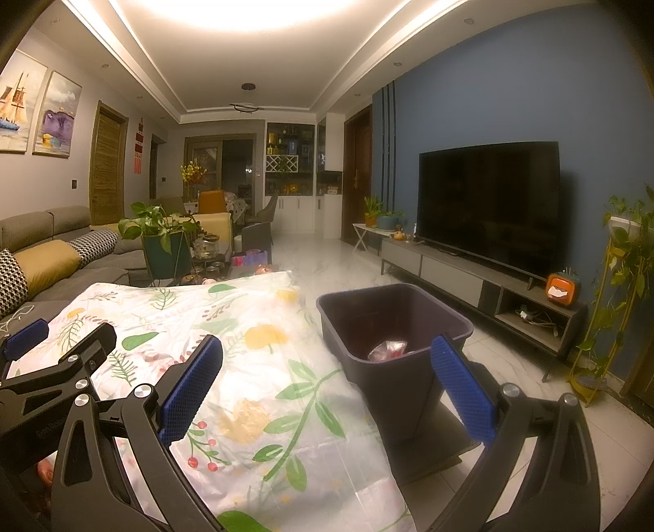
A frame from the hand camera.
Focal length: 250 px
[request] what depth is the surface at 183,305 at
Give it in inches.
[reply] About 19.2 inches.
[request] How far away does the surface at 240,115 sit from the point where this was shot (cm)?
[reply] About 401.5 centimeters.
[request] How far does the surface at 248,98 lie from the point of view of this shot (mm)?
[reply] About 3494 millimeters.
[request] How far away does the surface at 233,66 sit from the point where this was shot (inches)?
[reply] About 90.9 inches.
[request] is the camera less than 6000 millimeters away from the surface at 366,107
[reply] Yes.
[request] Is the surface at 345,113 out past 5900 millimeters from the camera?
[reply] No.
